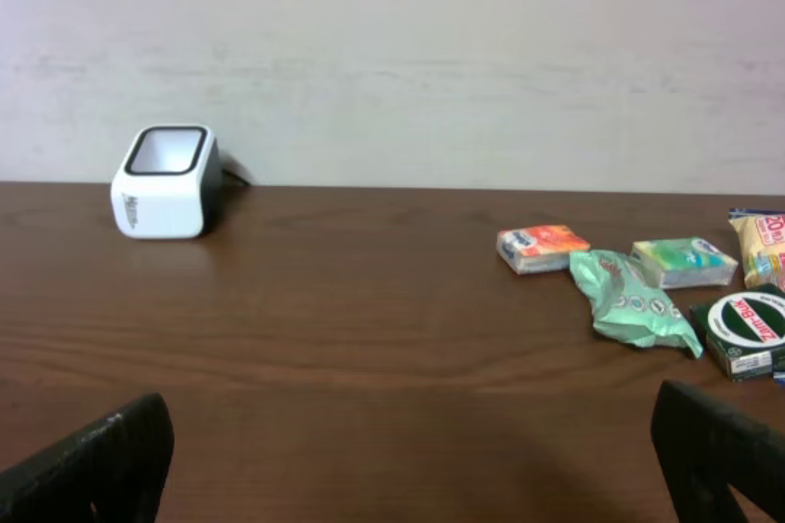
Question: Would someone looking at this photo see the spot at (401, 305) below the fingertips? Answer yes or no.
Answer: No.

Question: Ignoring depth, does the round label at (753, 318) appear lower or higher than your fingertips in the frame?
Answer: Higher.

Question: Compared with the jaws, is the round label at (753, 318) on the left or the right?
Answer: right

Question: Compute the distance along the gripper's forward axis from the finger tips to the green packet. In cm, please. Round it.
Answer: 23

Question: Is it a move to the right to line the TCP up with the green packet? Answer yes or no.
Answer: Yes.

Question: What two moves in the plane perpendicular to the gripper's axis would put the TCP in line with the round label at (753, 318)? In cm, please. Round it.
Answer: right 26; down 11

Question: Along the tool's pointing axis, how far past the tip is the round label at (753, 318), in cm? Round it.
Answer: 23

